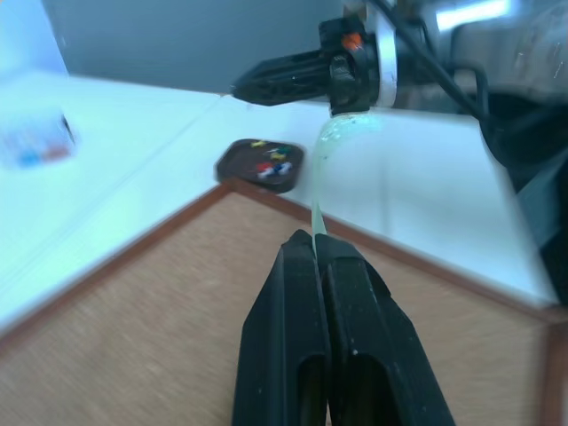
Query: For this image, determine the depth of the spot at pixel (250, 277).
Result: ~24.4 centimeters.
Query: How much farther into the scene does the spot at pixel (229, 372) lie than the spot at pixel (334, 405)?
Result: ~12.9 centimeters.
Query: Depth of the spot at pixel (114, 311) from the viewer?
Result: ~22.1 centimeters.
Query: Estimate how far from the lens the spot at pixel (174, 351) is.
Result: ~20.0 centimeters.
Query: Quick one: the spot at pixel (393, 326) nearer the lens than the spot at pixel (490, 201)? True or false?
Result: True.
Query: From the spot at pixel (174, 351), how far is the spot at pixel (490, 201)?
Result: ~30.2 centimeters.
